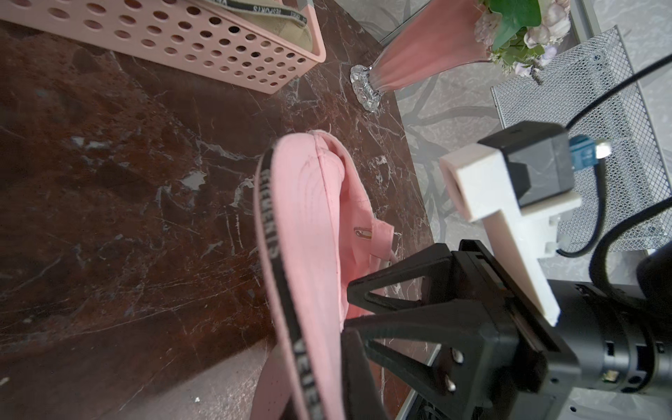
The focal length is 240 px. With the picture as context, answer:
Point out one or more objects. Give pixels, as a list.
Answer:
- black lettered band [270,233]
- cap [308,217]

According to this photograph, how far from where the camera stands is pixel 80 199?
0.489 feet

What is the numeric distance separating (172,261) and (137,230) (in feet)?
0.10

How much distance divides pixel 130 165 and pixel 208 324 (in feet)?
0.42

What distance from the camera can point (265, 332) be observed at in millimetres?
221

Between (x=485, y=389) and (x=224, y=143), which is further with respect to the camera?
(x=224, y=143)

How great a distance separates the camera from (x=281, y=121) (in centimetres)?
30.1

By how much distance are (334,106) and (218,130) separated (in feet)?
0.74

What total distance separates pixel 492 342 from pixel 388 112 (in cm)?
56.0

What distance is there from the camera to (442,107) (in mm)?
655

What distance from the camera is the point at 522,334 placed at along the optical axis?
109mm

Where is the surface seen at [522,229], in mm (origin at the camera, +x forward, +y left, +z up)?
(109, -86, -9)

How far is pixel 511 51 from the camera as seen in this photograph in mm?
340

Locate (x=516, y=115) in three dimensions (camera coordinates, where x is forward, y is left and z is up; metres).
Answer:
(0.557, -0.429, 0.207)

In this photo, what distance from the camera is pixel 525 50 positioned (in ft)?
1.06

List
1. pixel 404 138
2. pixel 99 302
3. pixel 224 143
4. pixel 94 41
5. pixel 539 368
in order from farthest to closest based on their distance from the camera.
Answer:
1. pixel 404 138
2. pixel 224 143
3. pixel 94 41
4. pixel 99 302
5. pixel 539 368

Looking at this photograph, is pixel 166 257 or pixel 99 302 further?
pixel 166 257

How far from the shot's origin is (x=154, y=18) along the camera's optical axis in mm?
160
